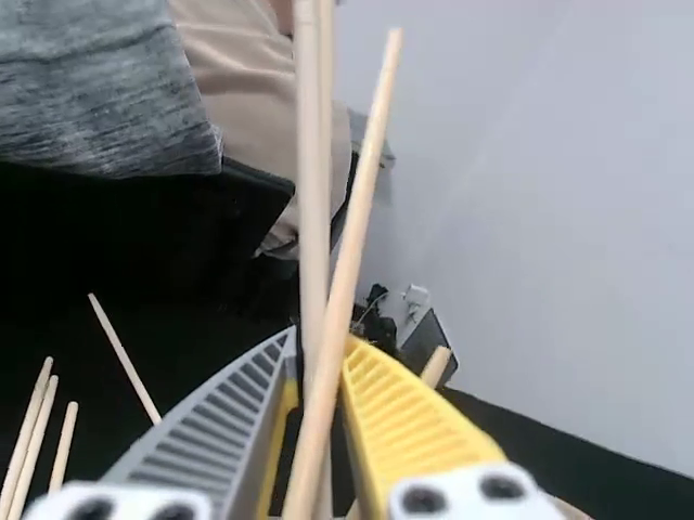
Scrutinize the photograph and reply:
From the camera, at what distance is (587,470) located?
1.692ft

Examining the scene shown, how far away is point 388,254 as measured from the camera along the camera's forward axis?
1.446 metres

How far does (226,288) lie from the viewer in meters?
0.506

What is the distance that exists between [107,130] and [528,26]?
44.86 inches

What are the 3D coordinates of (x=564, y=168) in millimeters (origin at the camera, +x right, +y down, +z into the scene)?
(452, -188, 1018)

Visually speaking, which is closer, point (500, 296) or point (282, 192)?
point (282, 192)

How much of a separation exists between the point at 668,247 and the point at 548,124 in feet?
1.371

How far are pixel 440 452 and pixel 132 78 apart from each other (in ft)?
1.042

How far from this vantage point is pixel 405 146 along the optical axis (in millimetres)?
1320

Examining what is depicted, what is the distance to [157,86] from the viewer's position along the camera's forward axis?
1.063ft

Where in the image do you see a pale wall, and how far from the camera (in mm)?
[542, 217], 1031 mm

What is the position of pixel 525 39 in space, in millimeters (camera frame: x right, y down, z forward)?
(431, -528, 1182)

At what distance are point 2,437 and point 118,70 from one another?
230 mm

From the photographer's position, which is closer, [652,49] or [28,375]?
[28,375]

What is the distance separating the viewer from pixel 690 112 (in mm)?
816

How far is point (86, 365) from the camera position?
33.8 cm

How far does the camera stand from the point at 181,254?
453mm

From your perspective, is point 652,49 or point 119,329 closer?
point 119,329
